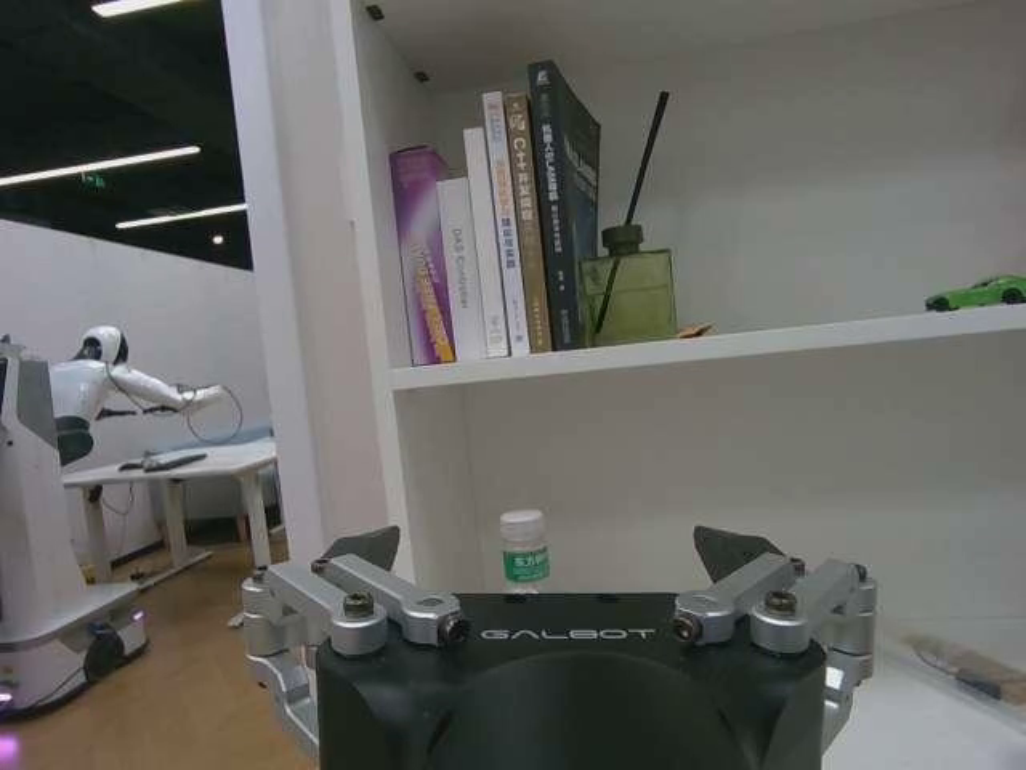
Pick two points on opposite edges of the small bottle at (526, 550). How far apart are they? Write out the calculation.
True span ~ 3.8 cm
Edges: (504, 553), (547, 549)
Apparent span = sqrt((547 - 504)**2 + (553 - 549)**2) = 43 px
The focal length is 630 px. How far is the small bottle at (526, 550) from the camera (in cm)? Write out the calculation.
Depth = focal length * true span / apparent span = 630 * 3.8 / 43 = 55.7 cm
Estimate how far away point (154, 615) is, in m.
3.07
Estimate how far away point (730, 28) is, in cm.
66.0
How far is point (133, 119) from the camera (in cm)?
592.7
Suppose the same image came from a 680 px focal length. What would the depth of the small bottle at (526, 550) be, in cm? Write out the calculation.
Depth = focal length * true span / apparent span = 680 * 3.8 / 43 = 60.1 cm
